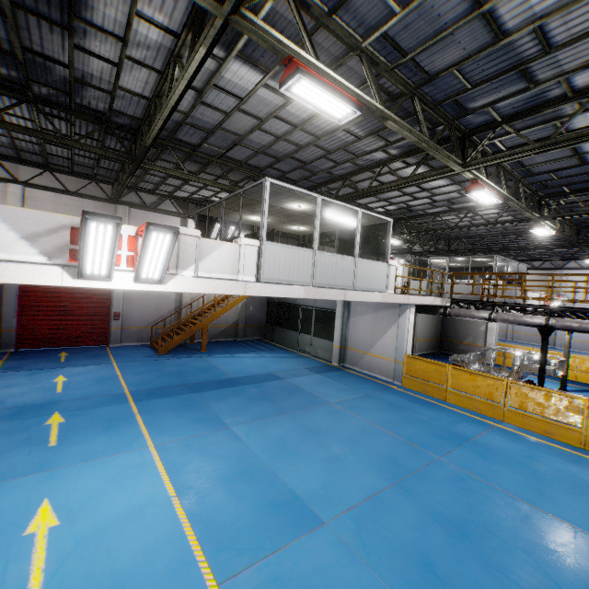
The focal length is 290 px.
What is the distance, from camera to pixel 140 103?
342 inches

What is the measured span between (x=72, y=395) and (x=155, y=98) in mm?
9549

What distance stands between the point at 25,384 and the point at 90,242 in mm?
8649

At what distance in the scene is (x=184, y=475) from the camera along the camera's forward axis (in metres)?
6.20

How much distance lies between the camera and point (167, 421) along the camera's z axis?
27.9 ft

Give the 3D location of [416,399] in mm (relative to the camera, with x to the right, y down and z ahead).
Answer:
(4898, 4232, 11828)

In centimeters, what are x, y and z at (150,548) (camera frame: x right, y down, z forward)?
(-218, 385, 446)

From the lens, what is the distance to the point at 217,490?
584cm

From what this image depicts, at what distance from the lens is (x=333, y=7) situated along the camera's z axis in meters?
5.25

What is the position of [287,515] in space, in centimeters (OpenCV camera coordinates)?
(-12, 399, 531)

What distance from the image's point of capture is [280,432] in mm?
8359

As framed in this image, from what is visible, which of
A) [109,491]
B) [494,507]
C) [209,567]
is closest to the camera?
[209,567]

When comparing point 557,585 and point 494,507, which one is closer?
point 557,585

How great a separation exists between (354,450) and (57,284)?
25.5 ft

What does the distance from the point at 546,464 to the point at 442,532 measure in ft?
15.5

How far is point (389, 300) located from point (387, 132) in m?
6.21

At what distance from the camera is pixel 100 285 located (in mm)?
6180

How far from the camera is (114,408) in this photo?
906 cm

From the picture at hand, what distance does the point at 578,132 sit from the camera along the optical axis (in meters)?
6.80

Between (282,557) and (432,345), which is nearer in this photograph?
(282,557)

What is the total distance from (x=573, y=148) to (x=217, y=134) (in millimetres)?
11467

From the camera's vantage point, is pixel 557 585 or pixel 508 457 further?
pixel 508 457

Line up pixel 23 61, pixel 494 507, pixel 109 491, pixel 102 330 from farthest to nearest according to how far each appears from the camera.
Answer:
pixel 102 330
pixel 23 61
pixel 494 507
pixel 109 491
